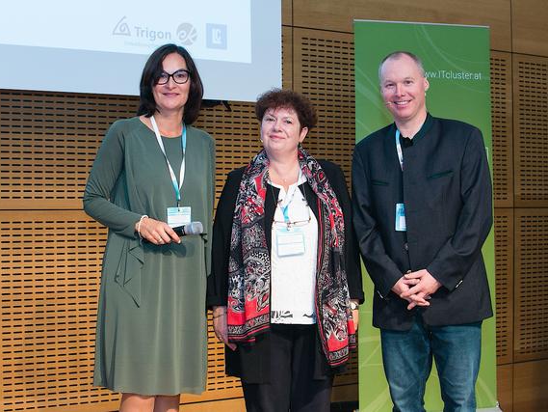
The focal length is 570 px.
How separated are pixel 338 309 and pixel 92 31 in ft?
6.20

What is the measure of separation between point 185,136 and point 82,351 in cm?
171

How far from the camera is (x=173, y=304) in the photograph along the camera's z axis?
193 centimetres

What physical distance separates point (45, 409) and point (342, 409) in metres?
1.78

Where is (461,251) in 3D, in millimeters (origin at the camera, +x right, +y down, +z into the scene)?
(607, 146, 1870)

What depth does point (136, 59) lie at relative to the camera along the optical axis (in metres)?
2.91

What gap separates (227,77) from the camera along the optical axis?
123 inches

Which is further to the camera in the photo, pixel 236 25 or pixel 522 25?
pixel 522 25

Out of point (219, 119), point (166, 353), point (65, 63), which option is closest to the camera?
point (166, 353)

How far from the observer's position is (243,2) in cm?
312

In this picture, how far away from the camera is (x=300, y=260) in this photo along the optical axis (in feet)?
5.97

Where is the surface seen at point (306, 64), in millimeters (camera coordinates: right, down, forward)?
(207, -898, 3647)

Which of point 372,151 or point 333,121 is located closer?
point 372,151

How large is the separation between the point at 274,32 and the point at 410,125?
1466 millimetres

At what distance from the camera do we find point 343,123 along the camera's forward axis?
12.4 ft

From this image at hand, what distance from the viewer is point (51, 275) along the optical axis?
10.2 ft

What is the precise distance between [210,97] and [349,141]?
1116mm

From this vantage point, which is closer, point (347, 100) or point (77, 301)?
point (77, 301)

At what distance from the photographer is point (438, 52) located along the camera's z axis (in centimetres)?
325

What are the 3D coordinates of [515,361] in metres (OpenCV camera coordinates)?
(1.74, 1.11, 4.16)

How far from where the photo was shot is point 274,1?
321 centimetres

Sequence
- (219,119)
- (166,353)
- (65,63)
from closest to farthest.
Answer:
(166,353) → (65,63) → (219,119)

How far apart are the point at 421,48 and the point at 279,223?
1.83 m
